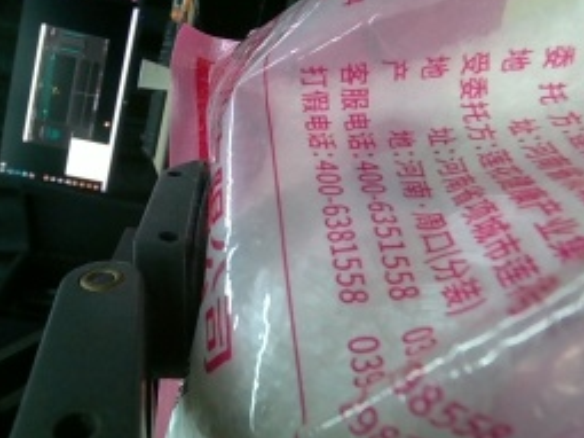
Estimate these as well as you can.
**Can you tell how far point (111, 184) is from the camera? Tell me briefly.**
The depth of point (111, 184) is 170cm.

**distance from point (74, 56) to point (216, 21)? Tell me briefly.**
The segment joining point (74, 56) and point (216, 21) has a length of 70cm.

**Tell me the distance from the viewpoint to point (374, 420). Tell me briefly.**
The camera is separated from point (374, 420) by 6cm.

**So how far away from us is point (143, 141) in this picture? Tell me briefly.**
In camera coordinates, point (143, 141) has a depth of 165cm.

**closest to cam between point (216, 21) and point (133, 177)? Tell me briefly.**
The nearer to the camera, of point (216, 21) and point (133, 177), is point (216, 21).

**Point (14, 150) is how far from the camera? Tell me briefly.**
Point (14, 150) sits 160cm from the camera.

